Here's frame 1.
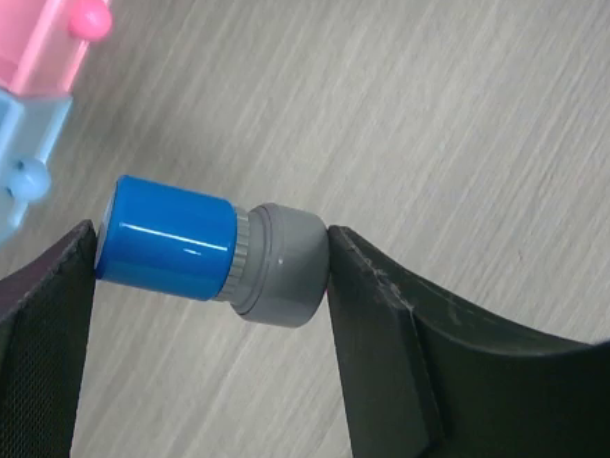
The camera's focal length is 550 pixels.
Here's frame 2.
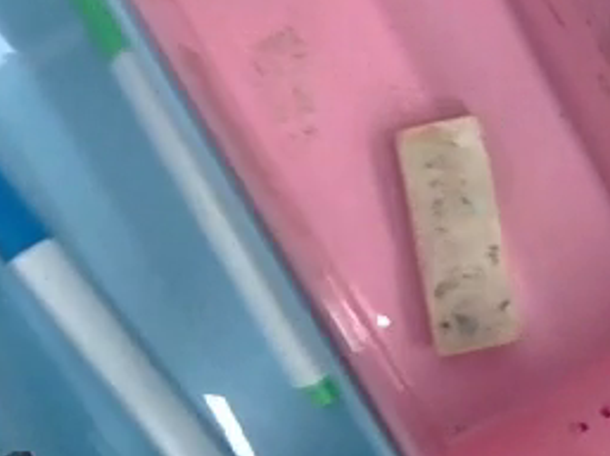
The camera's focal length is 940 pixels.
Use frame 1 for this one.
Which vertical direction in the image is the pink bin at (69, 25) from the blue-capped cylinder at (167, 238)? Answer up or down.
up

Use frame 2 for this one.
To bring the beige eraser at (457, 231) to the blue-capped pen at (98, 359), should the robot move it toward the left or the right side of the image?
left

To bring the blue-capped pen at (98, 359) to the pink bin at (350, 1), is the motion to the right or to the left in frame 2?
right

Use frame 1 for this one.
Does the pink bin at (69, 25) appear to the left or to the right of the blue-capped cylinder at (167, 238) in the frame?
left

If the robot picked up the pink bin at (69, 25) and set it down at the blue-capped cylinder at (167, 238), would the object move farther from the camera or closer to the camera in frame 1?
closer

